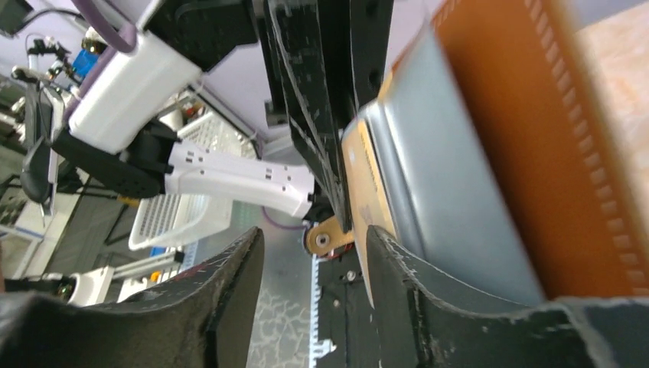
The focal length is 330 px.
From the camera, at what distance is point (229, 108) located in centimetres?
76.6

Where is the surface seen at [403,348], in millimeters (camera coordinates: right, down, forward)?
(19, 39, 80)

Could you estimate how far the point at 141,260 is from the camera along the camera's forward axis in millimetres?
885

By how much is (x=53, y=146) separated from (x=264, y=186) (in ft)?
0.779

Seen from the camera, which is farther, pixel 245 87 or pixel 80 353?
pixel 245 87

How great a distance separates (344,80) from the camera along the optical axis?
0.578 ft

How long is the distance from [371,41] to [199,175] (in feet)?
1.066

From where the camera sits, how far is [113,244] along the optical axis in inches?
106.64

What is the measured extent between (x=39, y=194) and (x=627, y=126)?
837 millimetres

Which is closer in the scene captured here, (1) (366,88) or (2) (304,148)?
(1) (366,88)

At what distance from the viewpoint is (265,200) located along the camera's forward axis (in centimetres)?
47.3

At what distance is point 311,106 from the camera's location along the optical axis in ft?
0.571

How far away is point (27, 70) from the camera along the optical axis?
7.080ft

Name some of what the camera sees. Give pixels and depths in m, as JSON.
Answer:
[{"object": "gold card", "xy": [363, 192], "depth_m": 0.157}, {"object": "sleeves", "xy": [428, 176], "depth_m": 0.114}]

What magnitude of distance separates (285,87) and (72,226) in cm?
413.6

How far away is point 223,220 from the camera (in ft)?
2.473

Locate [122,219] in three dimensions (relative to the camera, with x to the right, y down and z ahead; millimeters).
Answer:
(-1755, 288, 2842)

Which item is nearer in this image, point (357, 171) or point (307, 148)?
point (357, 171)
